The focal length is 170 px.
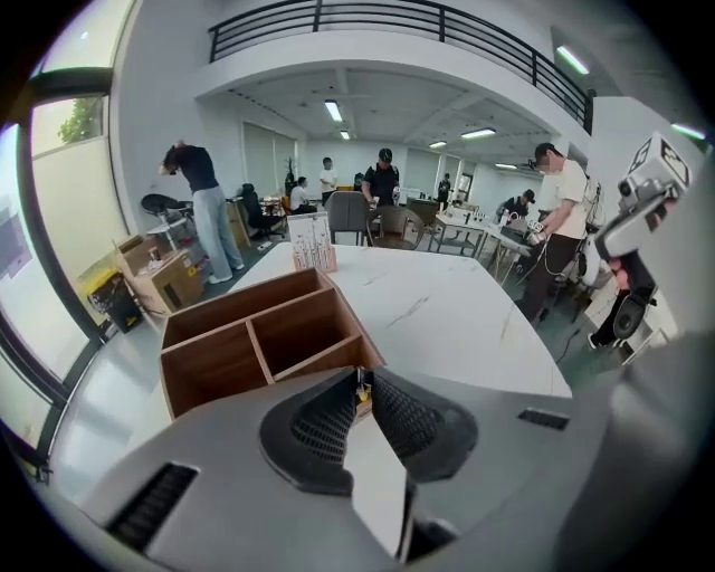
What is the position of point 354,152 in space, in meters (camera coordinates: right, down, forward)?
(-0.191, -4.405, 4.796)

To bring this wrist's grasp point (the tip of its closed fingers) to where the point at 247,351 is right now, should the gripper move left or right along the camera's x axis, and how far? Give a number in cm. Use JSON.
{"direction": "left", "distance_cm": 12.9}

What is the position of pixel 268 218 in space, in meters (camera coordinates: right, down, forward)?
(-1.905, -1.377, 3.136)

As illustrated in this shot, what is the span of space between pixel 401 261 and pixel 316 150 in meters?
6.406

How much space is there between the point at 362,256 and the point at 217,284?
6.316 feet

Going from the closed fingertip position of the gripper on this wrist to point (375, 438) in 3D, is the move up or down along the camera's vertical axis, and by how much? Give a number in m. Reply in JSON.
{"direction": "down", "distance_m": 0.120}

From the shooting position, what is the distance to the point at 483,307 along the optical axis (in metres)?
0.340

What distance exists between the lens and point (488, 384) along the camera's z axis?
0.197 metres

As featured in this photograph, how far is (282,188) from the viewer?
4361 mm

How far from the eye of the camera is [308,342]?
0.200 m

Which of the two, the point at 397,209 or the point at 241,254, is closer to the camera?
the point at 397,209

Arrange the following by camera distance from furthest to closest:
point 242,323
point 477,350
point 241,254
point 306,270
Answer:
point 241,254 > point 477,350 > point 306,270 > point 242,323

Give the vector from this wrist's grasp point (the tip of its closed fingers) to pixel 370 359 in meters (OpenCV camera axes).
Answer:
(0.002, 0.023, 0.055)

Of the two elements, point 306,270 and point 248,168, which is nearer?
point 306,270

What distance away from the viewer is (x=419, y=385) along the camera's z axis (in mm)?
68

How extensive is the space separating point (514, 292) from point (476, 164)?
20.045 ft

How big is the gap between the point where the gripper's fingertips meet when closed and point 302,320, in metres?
0.102

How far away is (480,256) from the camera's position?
2.768 meters

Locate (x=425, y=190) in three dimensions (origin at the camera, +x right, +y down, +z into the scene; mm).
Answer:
(2394, -3493, 5582)

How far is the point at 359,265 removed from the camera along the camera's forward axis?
458 mm

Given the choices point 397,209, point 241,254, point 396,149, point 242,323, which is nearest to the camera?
point 242,323

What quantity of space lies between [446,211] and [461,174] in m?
5.291

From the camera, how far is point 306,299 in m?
0.173

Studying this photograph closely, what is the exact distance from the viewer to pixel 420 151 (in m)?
4.875

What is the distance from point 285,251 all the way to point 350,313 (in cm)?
43.0

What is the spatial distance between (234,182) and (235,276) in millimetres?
2043

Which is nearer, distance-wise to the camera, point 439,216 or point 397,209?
point 397,209
